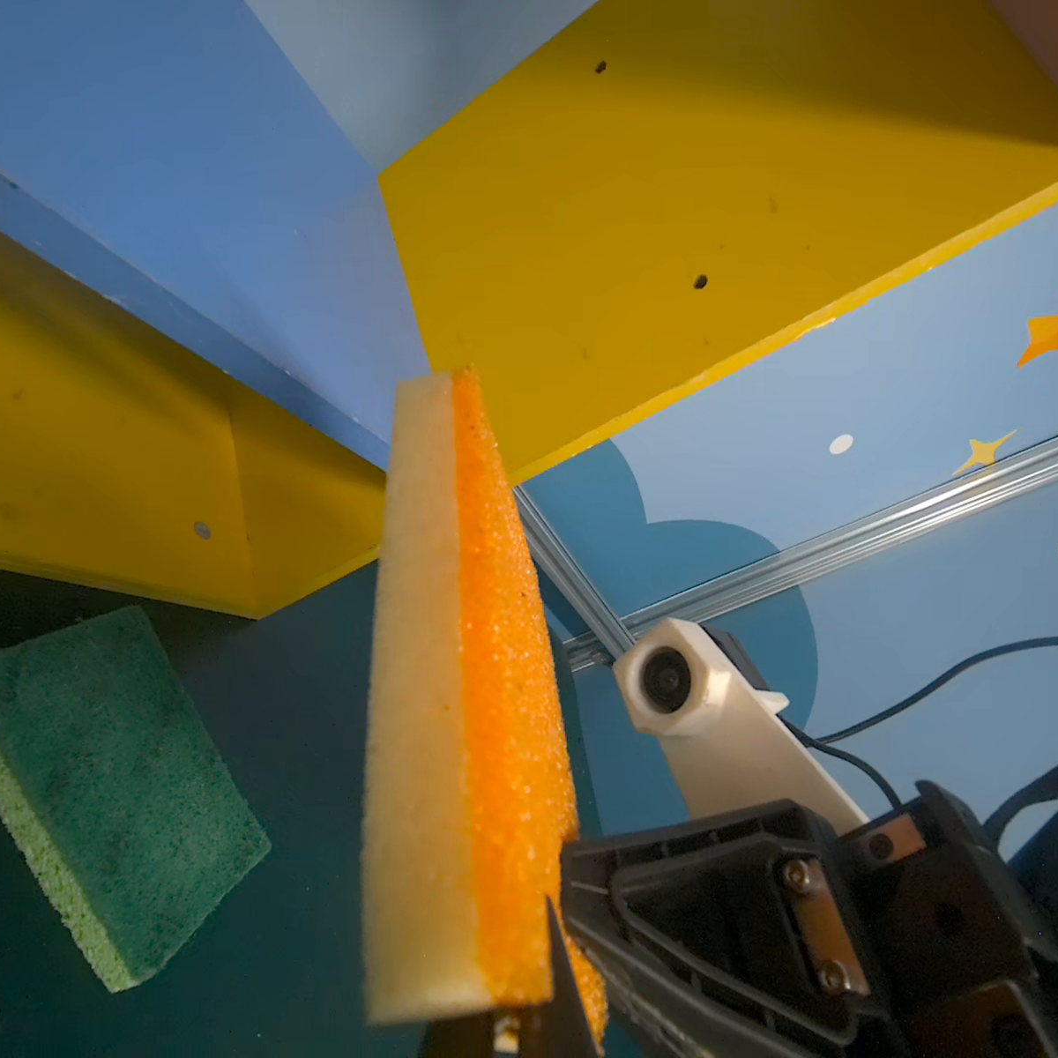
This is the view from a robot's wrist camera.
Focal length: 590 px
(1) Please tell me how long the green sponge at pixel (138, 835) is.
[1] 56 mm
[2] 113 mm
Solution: [2]
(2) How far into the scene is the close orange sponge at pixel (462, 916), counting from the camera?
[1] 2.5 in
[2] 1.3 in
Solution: [1]
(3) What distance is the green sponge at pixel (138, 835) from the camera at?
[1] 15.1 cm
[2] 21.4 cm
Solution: [2]
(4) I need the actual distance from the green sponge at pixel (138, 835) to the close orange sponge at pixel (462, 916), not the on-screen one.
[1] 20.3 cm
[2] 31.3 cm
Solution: [1]
